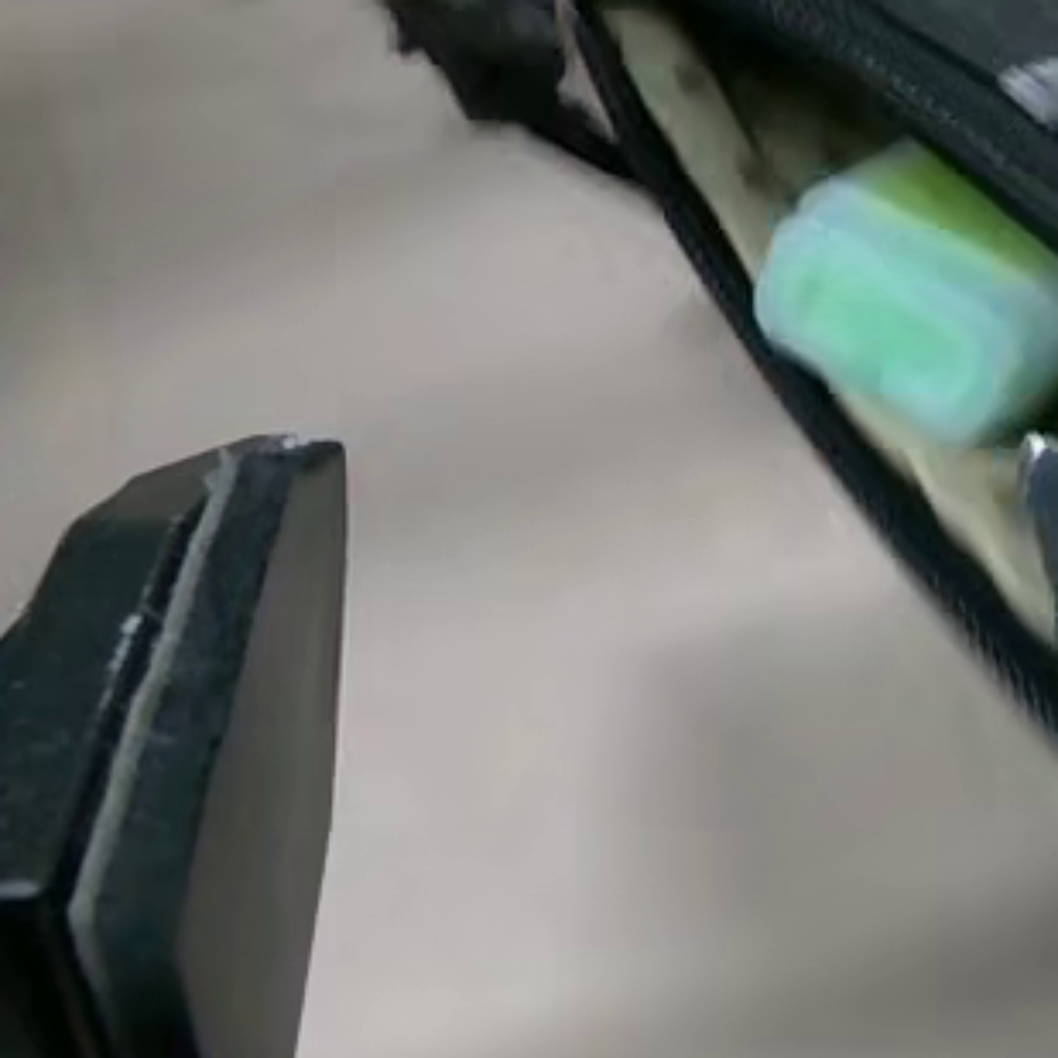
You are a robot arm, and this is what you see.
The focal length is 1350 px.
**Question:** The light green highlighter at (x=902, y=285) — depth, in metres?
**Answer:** 0.106 metres

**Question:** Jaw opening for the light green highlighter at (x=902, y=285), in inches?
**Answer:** 1.0 inches

